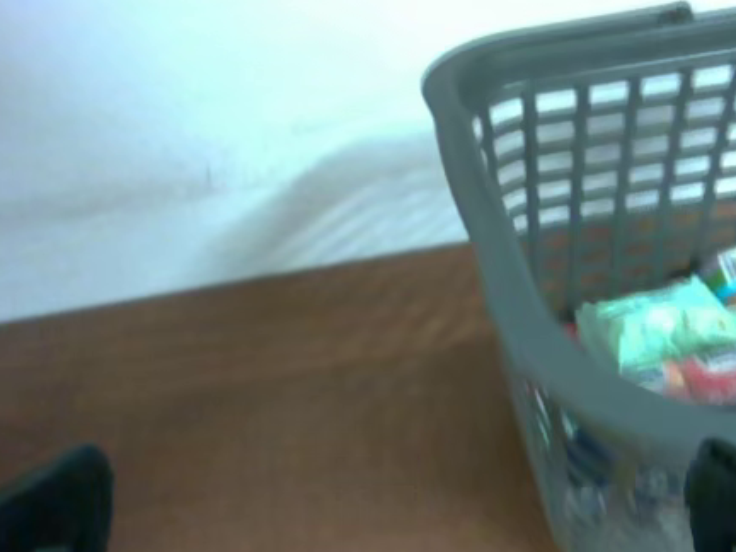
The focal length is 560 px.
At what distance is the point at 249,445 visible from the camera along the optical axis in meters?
0.484

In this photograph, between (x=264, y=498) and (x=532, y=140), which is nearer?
(x=532, y=140)

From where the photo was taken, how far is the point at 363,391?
1.655 feet

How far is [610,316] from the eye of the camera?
1.273 ft

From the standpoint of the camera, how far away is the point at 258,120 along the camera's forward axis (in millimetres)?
533

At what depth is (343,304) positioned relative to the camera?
0.595 meters

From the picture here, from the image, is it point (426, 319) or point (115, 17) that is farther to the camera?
point (426, 319)

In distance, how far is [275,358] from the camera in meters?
0.553

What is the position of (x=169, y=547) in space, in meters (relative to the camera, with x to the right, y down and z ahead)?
(-0.149, 0.205, 0.429)

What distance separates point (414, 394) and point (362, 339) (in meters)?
0.088

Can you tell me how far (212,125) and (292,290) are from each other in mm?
193

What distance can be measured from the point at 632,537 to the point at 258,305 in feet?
1.472

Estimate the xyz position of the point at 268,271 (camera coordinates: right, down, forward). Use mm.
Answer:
(-113, -5, 651)

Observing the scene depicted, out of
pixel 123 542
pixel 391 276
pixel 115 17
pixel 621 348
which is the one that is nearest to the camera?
pixel 621 348

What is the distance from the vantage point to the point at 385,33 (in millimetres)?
486

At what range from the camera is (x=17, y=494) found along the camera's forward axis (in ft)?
0.252

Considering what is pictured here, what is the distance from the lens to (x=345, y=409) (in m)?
0.493

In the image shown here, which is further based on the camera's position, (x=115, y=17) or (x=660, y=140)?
(x=115, y=17)

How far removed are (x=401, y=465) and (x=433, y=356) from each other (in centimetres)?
11.3

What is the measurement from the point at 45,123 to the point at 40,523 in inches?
21.29

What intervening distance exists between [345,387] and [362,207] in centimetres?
19.8

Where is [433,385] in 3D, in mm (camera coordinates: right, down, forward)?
(59, 98, 493)

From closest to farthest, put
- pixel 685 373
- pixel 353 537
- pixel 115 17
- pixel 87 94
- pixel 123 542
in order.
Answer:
pixel 685 373 → pixel 353 537 → pixel 123 542 → pixel 115 17 → pixel 87 94
